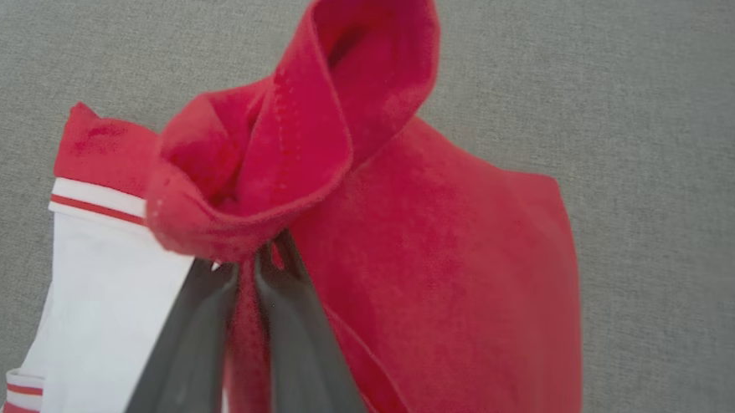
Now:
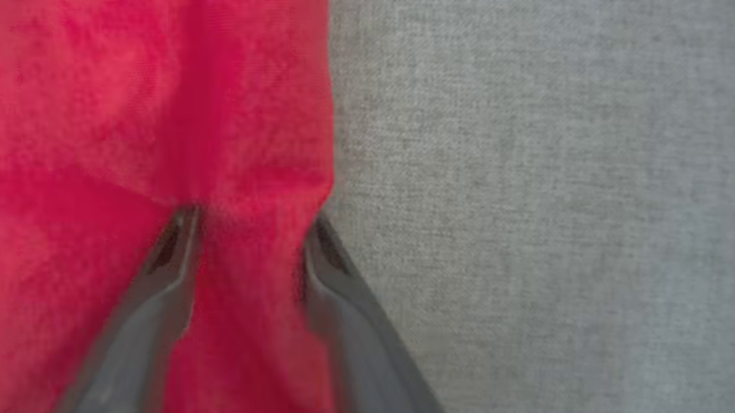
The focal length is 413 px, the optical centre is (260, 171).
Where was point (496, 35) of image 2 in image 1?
[573, 244]
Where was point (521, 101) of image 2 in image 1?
[588, 282]
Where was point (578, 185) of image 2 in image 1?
[623, 334]
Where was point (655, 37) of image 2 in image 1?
[665, 256]
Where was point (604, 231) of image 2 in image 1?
[640, 364]
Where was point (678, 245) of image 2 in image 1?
[687, 379]
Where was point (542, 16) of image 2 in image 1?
[598, 237]
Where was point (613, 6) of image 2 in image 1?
[639, 236]
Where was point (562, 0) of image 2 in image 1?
[610, 230]
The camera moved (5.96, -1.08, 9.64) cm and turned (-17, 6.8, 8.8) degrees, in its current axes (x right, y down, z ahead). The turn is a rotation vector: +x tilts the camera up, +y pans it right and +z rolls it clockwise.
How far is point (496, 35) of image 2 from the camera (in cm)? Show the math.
In image 1: (573, 244)
Lens distortion: small
Without the rotation = (573, 244) rotated by (17, -6.8, -8.8) degrees = (502, 78)
Parallax in y = 78 − 35 = 43 px
Pixels from centre = 78 − 171 = -93 px
Depth = (focal length × move down − pixels from centre × move ahead) / parallax = (413 × (-1.08) − (-93) × 9.64) / 43 = (-446.04 − (-896.52)) / 43 = 450.48 / 43 = 10.5 cm
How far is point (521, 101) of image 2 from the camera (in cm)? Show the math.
In image 1: (588, 282)
Lens distortion: too large to triangulate
Depth ≈ 9.5 cm
